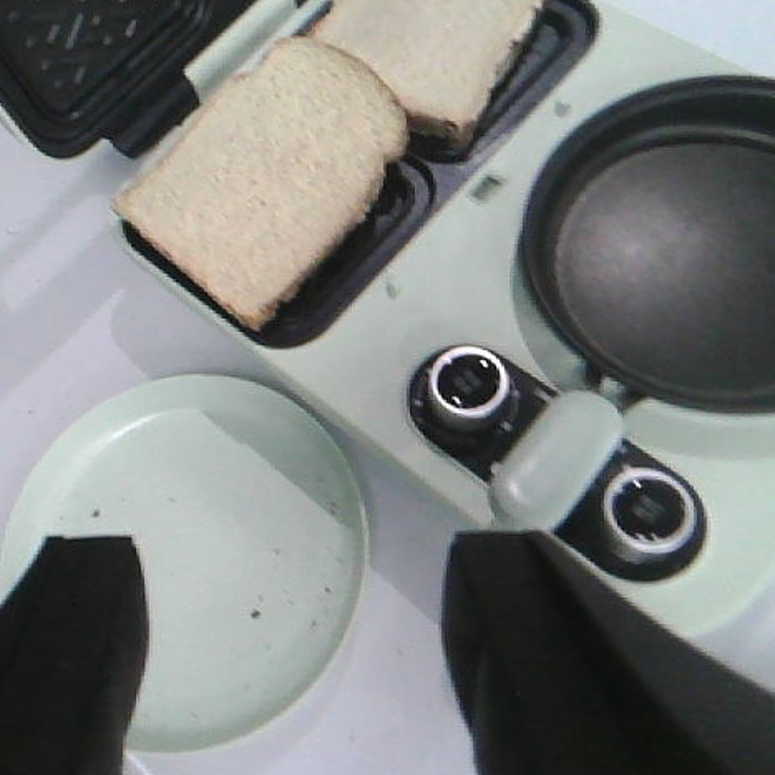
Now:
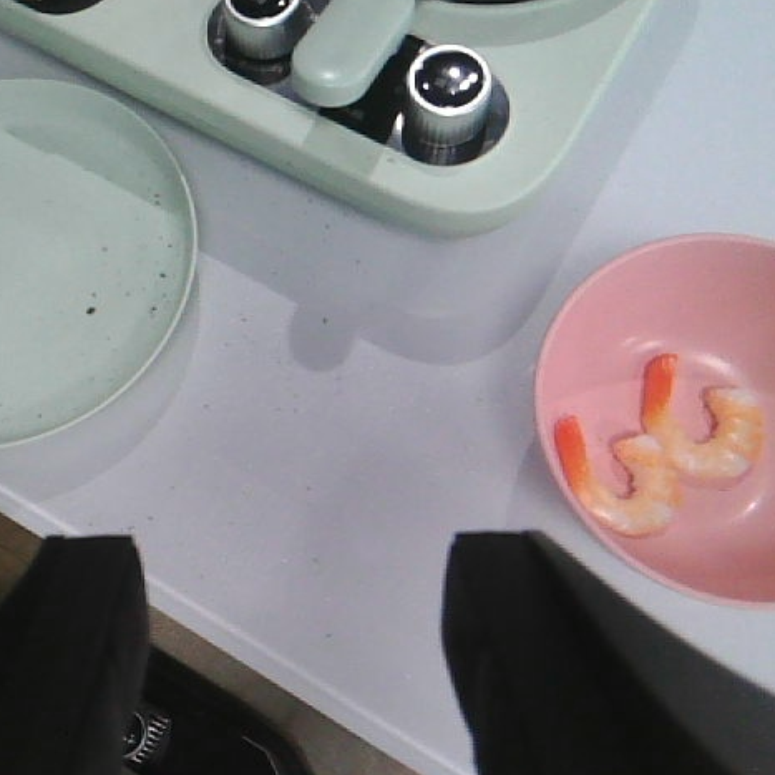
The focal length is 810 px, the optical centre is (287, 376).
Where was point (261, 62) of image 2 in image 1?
[457, 433]
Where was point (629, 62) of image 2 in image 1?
out of view
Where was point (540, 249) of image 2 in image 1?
[719, 639]
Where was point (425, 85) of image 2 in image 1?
[622, 510]
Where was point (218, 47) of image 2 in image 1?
[416, 409]
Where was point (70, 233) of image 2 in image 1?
[249, 529]
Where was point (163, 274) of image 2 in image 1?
[328, 588]
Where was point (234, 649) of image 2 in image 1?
out of view
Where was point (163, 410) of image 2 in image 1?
[314, 736]
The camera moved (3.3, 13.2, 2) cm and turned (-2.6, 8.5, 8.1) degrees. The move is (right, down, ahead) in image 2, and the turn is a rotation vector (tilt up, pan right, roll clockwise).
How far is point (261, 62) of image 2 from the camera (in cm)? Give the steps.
In image 1: (457, 433)
Lens distortion: small
With the camera's turn undone = (457, 433) rotated by (2.6, -8.5, -8.1) degrees = (338, 380)
Parallax in y = 380 - 62 = 318 px
Pixels from centre = 380 - 376 = 4 px
Depth = (focal length × move down - pixels from centre × move ahead) / parallax = (810 × 13.2 - 4 × 2) / 318 = (10692 - 8) / 318 = 10684 / 318 = 33.6 cm
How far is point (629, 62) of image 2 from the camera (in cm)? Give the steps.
In image 1: out of view, so can't triangulate
Depth by eye ≈ 39.8 cm
